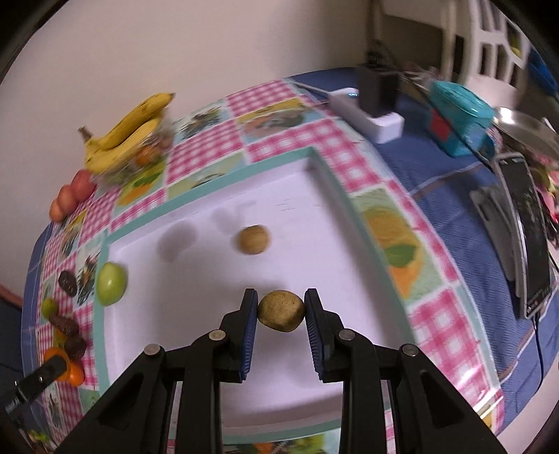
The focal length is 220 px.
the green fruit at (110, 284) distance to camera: 176 millimetres
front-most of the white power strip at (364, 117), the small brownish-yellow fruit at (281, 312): the small brownish-yellow fruit
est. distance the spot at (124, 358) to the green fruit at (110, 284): 84 millimetres
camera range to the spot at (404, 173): 195 millimetres
